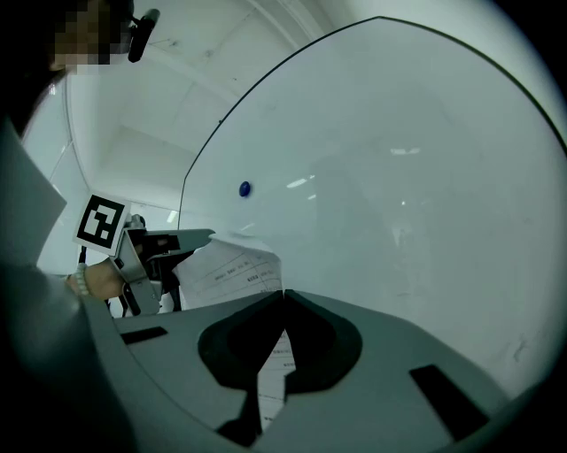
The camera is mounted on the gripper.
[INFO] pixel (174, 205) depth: 228.3cm.
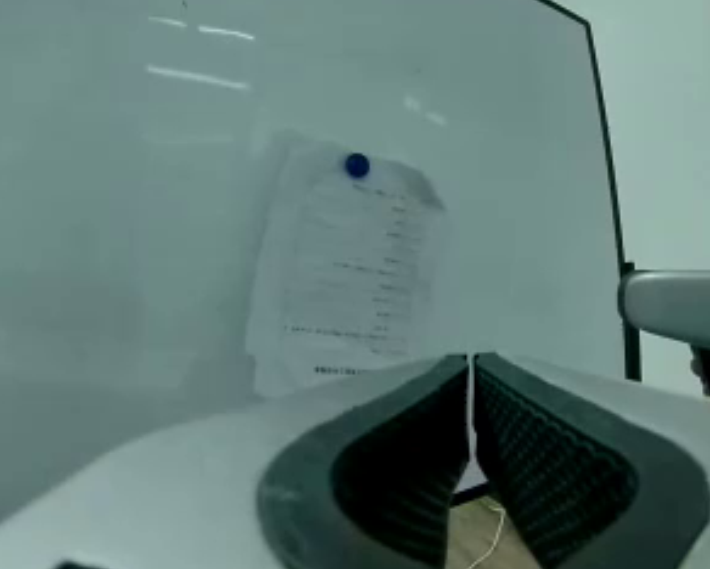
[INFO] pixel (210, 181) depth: 40.4cm.
